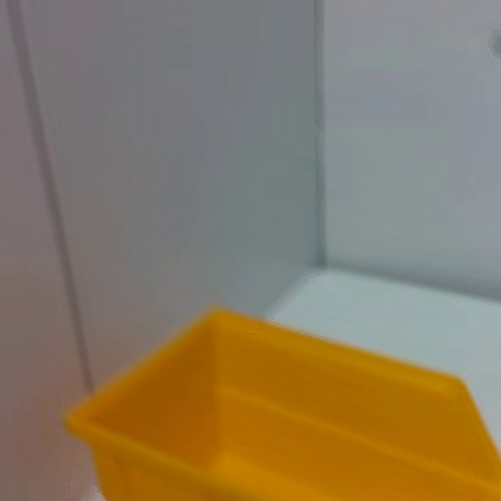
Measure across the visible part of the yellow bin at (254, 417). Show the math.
True size ≈ 23.1 cm
Opposite edges: (72, 412), (476, 412)
Apparent size = 476 - 72 = 404 px
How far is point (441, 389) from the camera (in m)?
0.393
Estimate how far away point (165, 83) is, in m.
0.471
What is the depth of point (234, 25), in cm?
54.1
